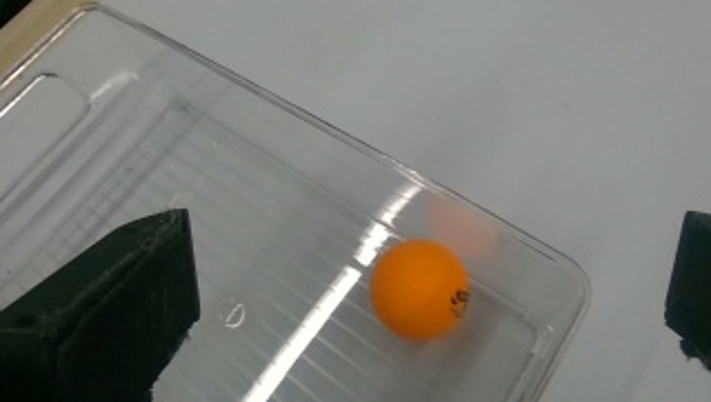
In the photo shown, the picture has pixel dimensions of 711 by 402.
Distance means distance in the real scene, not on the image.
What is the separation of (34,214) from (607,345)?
0.31 m

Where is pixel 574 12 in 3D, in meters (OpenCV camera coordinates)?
(0.124, -0.107, 0.262)

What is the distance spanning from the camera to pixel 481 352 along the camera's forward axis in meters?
0.20

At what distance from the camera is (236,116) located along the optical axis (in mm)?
284

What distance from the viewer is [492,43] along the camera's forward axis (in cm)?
26.6

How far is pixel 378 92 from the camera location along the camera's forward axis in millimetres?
269

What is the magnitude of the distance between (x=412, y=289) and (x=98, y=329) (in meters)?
0.13

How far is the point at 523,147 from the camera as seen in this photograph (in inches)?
9.25

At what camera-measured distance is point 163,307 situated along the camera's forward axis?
7.7 cm

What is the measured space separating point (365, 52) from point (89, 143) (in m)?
0.18

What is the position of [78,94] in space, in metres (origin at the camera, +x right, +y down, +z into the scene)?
(-0.175, -0.068, 0.315)

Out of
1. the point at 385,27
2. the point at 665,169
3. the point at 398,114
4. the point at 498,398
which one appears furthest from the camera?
the point at 385,27

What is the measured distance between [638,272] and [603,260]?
1.5 centimetres

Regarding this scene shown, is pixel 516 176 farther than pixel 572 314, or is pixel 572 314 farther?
pixel 516 176

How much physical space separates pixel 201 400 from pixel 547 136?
0.673ft

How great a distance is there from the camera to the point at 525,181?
22.7 cm

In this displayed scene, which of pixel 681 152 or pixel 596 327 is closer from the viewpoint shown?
pixel 596 327

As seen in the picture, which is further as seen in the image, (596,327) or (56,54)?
(56,54)

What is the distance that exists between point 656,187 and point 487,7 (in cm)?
14.0

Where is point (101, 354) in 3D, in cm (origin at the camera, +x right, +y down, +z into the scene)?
(-3.2, 1.9, 6.3)

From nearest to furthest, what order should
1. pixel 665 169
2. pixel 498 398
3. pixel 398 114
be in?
pixel 498 398 < pixel 665 169 < pixel 398 114

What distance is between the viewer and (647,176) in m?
0.21

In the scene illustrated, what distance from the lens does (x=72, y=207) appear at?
0.929 ft
